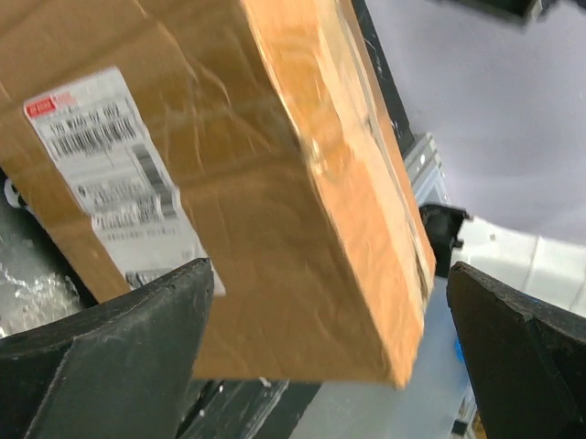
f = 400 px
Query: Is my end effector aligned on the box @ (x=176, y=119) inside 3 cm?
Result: Nope.
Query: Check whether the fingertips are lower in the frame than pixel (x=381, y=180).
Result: Yep.
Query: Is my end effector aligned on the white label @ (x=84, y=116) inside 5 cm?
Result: Nope.
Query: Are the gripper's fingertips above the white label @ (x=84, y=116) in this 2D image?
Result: Nope.
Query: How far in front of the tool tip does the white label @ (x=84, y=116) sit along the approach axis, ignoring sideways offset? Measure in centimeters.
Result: Around 8.0 cm.
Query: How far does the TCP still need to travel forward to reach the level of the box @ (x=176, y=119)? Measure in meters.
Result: Around 0.064 m.
